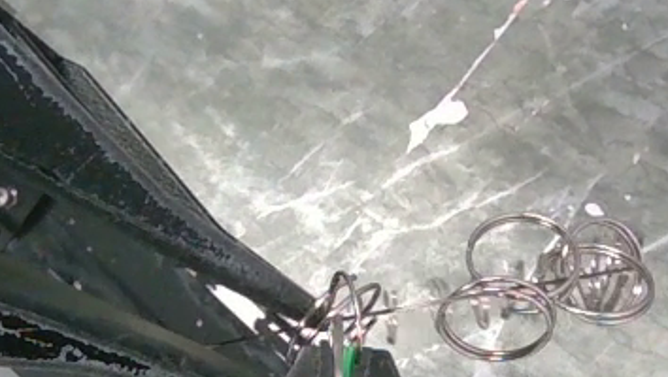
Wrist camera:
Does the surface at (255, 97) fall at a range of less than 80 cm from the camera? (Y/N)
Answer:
Y.
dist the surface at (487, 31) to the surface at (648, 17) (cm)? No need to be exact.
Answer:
7 cm.
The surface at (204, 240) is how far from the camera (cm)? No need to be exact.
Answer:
14 cm.
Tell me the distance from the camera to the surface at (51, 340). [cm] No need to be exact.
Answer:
13 cm.
